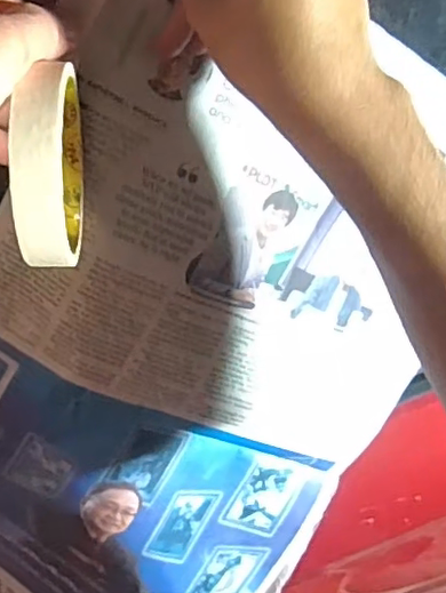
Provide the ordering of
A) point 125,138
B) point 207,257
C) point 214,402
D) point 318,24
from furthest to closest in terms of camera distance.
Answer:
point 214,402, point 207,257, point 125,138, point 318,24

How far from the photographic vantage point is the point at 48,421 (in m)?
0.420

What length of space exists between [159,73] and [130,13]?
0.100 ft

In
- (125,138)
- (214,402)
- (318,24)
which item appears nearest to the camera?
(318,24)

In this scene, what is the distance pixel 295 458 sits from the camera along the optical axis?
495 millimetres

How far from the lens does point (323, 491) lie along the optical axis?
0.517 metres

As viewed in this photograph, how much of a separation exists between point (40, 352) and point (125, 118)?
150mm

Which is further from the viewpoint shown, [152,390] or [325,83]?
[152,390]

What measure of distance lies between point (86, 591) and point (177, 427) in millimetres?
197

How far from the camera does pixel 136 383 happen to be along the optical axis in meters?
0.413

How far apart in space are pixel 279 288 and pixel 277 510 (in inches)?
7.39

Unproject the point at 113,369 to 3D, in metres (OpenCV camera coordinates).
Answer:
(-0.066, 0.044, 0.403)

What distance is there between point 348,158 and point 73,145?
134mm

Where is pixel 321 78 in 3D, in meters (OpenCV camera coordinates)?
(0.039, -0.087, 0.269)

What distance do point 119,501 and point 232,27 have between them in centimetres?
31.9

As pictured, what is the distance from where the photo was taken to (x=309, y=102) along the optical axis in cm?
27.3

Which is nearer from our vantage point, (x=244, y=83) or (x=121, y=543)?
(x=244, y=83)

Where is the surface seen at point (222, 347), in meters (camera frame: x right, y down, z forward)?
(0.000, 0.033, 0.421)

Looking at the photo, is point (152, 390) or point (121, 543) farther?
point (121, 543)

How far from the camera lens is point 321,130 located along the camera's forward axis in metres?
0.278

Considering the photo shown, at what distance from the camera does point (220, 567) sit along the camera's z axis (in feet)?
1.675

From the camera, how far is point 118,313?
0.385 metres

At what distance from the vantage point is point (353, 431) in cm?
50.8
